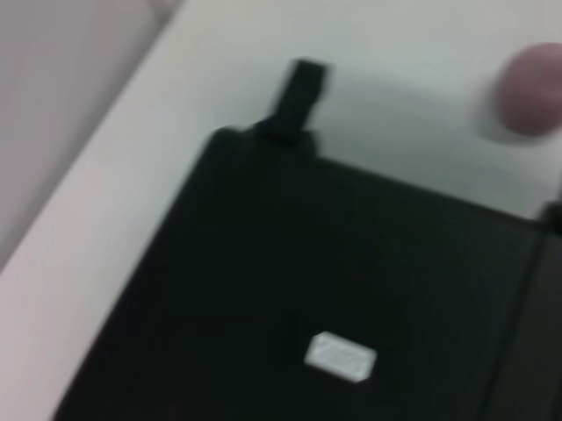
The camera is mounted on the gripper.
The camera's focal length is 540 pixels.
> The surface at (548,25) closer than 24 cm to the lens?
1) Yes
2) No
2)
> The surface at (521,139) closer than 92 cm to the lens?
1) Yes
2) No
1)
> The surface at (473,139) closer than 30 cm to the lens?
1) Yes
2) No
2)
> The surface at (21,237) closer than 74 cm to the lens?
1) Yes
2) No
1)
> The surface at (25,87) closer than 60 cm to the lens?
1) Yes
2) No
1)
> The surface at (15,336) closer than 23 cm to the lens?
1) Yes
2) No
2)
